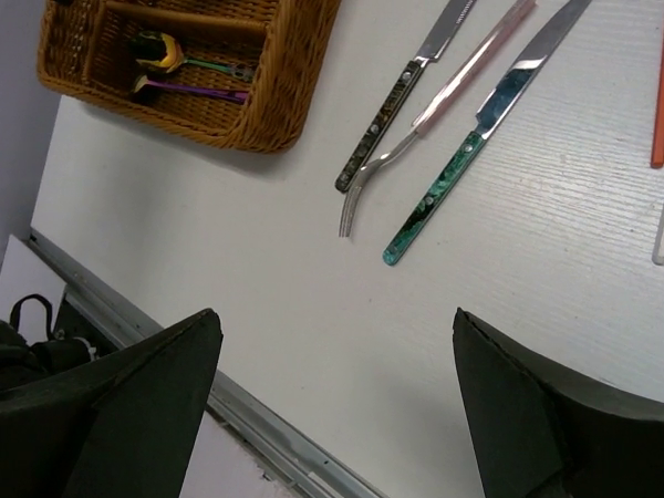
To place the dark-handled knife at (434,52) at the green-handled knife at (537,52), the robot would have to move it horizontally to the right in the image.
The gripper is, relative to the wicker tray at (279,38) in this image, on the right.
